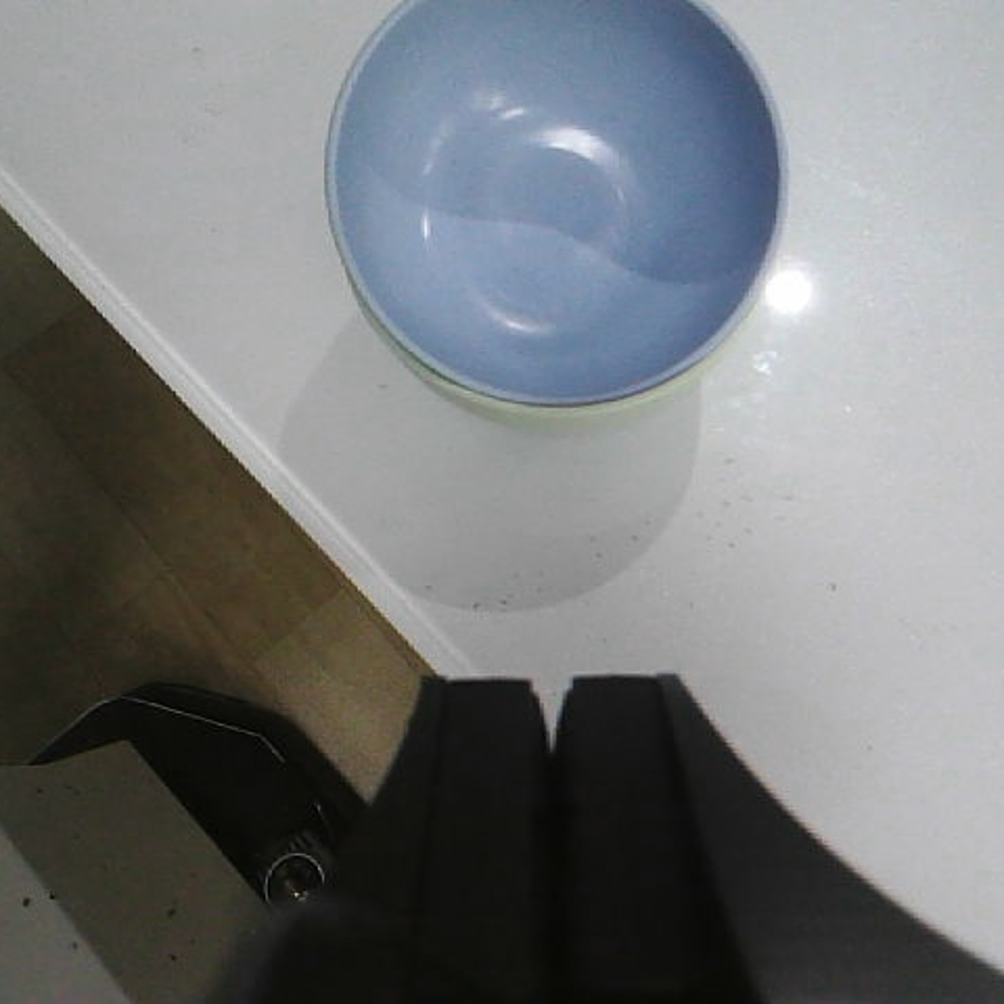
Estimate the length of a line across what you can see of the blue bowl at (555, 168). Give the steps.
Real span ≈ 13.2 cm
Edges: (329, 202), (777, 202)
Span in pixels = 777 − 329 = 448 px
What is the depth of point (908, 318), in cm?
37.2
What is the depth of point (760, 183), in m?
0.315
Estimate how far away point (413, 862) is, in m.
0.082
